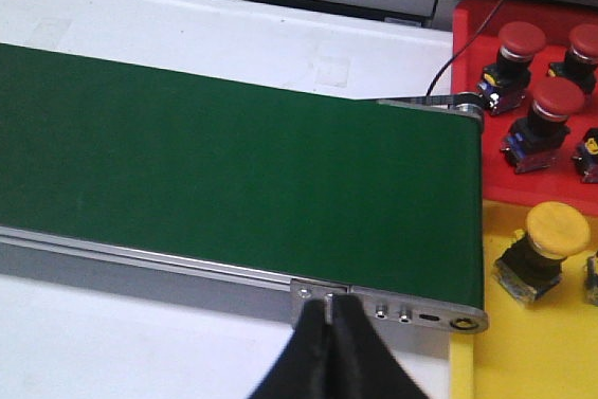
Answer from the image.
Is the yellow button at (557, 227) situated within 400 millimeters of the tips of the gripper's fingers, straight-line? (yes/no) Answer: Yes.
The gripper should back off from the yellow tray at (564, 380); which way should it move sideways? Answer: Left.
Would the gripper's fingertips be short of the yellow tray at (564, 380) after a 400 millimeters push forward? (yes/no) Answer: No.
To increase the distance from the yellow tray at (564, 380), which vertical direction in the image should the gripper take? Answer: Up.
